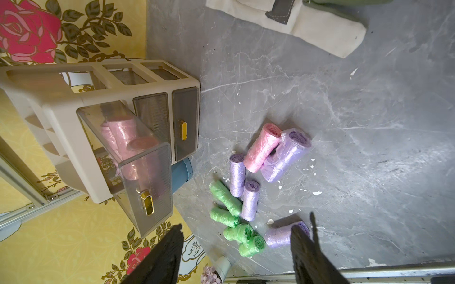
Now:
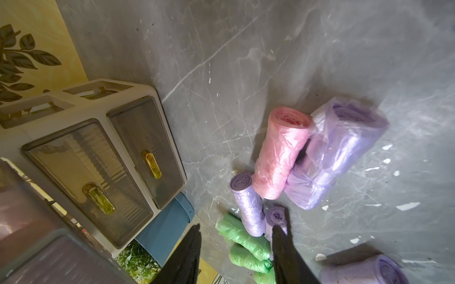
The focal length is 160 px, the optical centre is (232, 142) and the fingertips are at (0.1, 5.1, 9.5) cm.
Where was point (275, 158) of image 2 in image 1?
[260, 148]
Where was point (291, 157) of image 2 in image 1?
[268, 150]
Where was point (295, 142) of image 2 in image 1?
[272, 143]
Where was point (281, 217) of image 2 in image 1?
[254, 187]
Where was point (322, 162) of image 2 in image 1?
[280, 156]
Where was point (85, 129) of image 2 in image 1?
[160, 96]
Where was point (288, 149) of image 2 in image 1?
[267, 145]
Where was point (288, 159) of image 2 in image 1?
[266, 150]
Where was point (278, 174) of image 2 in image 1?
[259, 157]
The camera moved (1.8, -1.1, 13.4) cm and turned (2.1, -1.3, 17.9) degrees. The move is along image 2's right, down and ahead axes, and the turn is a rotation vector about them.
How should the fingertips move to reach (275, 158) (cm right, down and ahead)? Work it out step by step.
Same point in image 1: (260, 148)
Lens distortion: small
Without the rotation = (260, 148) rotated by (-2.1, 1.3, -17.9) degrees = (265, 144)
Parallax in y = 144 - 158 = -14 px
Pixels from centre = 144 - 142 = 2 px
Depth = (focal length × move down - pixels from centre × move ahead) / parallax = (160 × (-1.1) - 2 × 13.4) / (-14) = (-176 - 26.8) / (-14) = -202.8 / (-14) = 14.5 cm
Right of the camera ≈ 3.9 cm
Down from the camera ≈ 1.3 cm
Offset = (right, down, depth) - fingertips = (3.9, 1.3, 14.5) - (0.1, 5.1, 9.5) = (3.8, -3.8, 5.0) cm
Is that point where the fingertips would close? no
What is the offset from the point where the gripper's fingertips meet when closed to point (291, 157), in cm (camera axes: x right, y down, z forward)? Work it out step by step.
Same point in image 1: (268, 150)
Lens distortion: small
Without the rotation = (268, 150) rotated by (-2.1, 1.3, -17.9) degrees = (273, 144)
Parallax in x = 273 - 291 = -18 px
Pixels from centre = 273 - 232 = 41 px
Depth = (focal length × move right - pixels from centre × move ahead) / parallax = (160 × 1.8 - 41 × 13.4) / (-18) = (288 - 549.4) / (-18) = -261.4 / (-18) = 14.5 cm
Right of the camera ≈ 5.3 cm
Down from the camera ≈ 1.2 cm
Offset = (right, down, depth) - fingertips = (5.3, 1.2, 14.5) - (0.1, 5.1, 9.5) = (5.2, -3.9, 5.0) cm
Is that point where the fingertips would close? no
